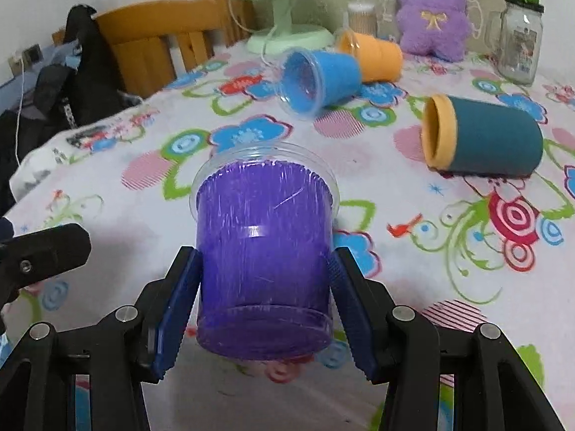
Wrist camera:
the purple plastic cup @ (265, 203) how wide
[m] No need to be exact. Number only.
0.05

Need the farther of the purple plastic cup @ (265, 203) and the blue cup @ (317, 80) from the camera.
blue cup

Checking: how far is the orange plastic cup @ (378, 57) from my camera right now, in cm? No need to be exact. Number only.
34

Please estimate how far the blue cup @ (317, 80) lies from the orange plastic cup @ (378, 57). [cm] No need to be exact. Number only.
12

